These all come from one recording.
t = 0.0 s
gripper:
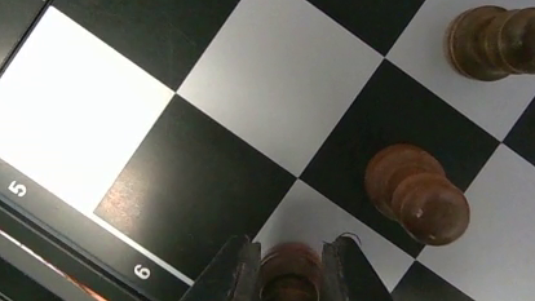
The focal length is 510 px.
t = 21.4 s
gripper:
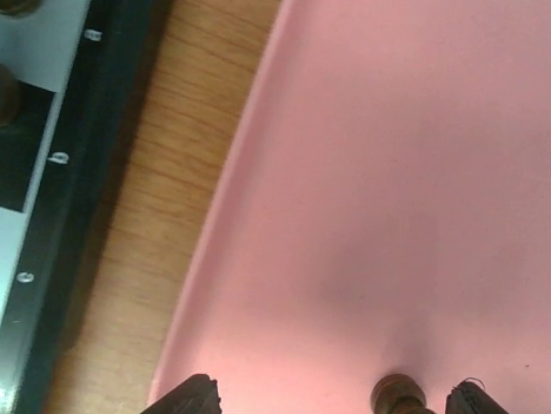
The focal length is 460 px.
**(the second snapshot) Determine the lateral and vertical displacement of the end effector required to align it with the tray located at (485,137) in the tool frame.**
45 millimetres right, 39 millimetres up

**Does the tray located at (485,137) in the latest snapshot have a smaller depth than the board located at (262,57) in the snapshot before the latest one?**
no

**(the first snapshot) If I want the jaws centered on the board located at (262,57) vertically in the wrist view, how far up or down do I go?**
31 millimetres up

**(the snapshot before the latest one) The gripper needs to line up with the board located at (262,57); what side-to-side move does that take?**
7 millimetres left

